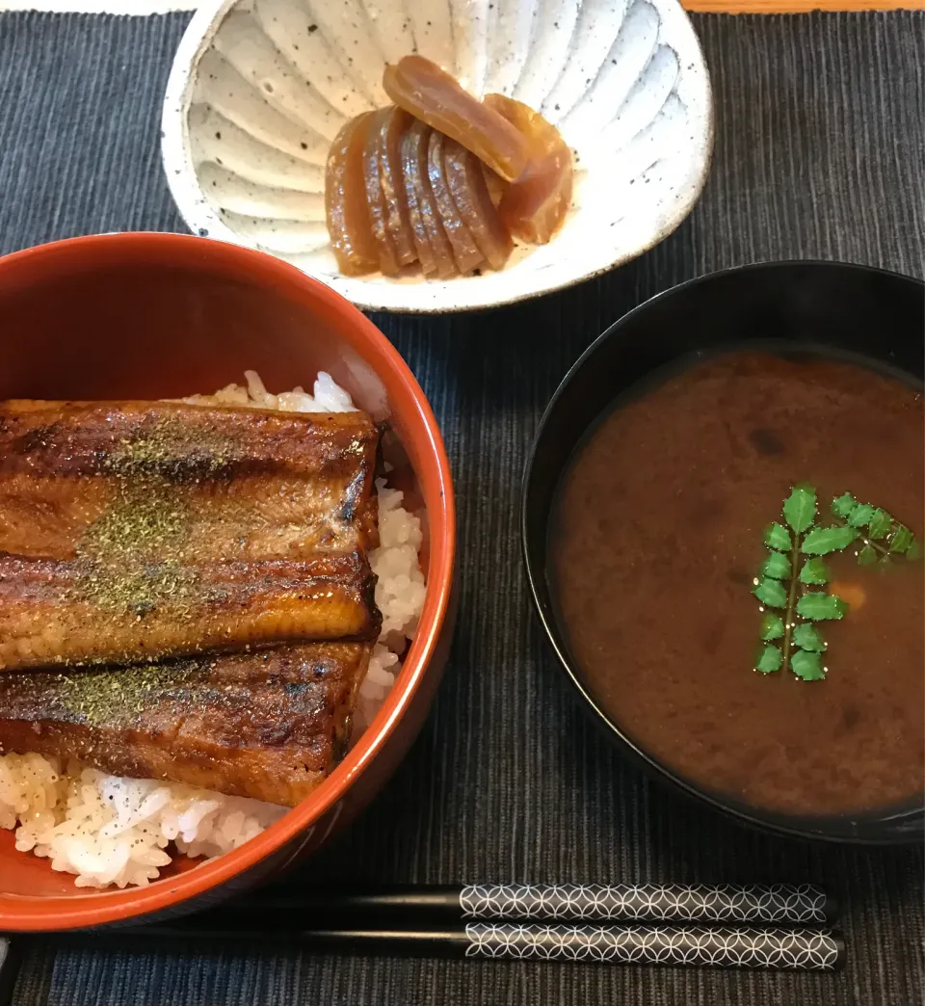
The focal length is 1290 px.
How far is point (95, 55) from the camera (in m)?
0.364
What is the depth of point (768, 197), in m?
0.334
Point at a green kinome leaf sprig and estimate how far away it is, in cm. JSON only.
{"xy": [810, 575], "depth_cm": 26.6}
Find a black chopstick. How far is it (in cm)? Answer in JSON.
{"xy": [513, 941], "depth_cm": 26.3}
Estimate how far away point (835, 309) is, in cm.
28.1
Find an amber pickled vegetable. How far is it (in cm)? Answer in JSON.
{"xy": [377, 193], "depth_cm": 31.4}
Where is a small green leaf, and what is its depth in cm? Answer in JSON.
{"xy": [828, 541], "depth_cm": 26.8}
